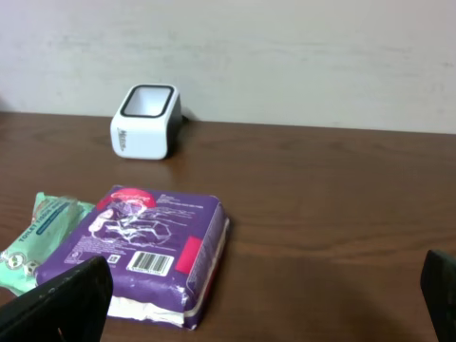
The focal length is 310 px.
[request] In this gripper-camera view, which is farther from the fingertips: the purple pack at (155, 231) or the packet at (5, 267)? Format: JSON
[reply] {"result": "packet"}
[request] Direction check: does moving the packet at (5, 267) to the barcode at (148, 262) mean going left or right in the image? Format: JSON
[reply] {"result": "right"}
